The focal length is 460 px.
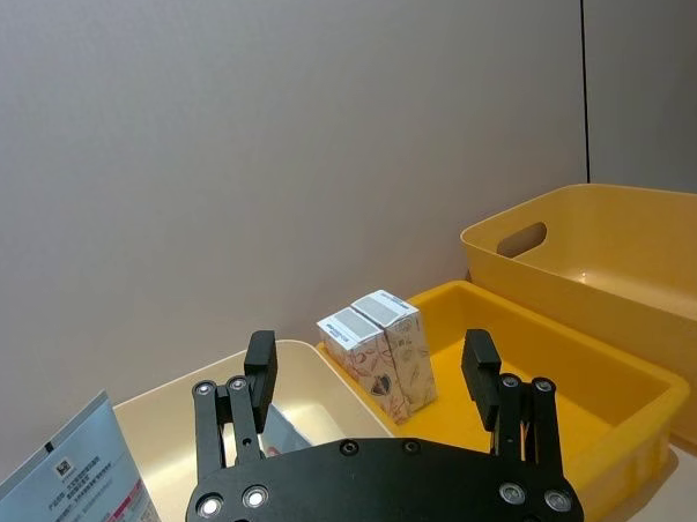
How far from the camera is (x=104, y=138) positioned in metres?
0.346

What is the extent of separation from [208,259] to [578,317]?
313mm

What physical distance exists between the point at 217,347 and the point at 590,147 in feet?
1.606

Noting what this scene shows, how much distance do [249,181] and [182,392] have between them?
0.666ft

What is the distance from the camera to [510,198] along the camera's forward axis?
522mm

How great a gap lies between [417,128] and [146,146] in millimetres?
249

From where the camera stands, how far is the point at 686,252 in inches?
18.02

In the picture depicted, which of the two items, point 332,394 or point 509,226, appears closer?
point 332,394

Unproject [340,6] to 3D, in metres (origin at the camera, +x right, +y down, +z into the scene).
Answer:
(-0.007, -0.219, 0.387)

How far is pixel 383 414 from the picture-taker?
12.91 inches

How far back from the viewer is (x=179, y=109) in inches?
14.22

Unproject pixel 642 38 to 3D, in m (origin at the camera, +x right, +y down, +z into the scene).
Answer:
(0.352, -0.267, 0.534)

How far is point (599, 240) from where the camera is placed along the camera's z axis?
53.9cm

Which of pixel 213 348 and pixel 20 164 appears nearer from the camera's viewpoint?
pixel 20 164

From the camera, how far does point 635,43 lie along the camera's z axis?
53.2 centimetres

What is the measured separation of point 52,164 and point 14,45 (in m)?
0.080

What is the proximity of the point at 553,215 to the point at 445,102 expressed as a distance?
0.201 meters

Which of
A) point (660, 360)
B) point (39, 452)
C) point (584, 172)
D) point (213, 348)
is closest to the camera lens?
point (39, 452)

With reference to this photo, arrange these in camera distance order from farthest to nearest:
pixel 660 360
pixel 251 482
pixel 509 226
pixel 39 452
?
pixel 509 226, pixel 660 360, pixel 39 452, pixel 251 482

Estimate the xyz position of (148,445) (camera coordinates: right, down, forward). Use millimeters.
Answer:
(-182, 168, 415)

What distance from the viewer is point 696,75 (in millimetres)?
589

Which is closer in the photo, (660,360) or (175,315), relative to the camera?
(660,360)

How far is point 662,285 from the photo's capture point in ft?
1.601
